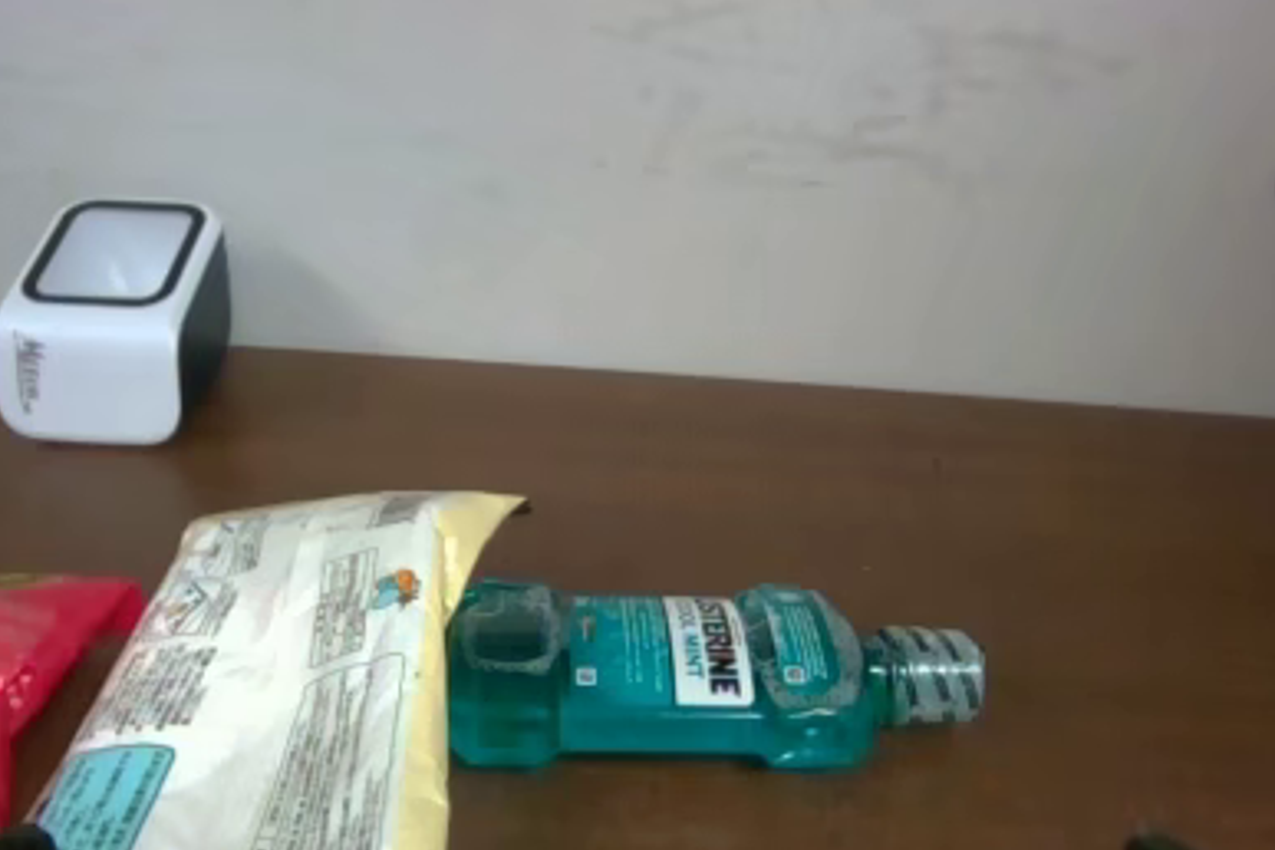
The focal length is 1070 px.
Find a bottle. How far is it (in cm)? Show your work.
Position in the image: (696, 677)
Endpoints: (715, 752), (717, 600)
Size in the image = √((717 - 715)² + (752 - 600)²) = 152 px
Real size ≈ 5.1 cm
Distance = focal length · real size / size in the image = 1070 · 5.1 / 152 = 35.9 cm
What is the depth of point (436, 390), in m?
0.592
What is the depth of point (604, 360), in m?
0.631
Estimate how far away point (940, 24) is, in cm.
52.9
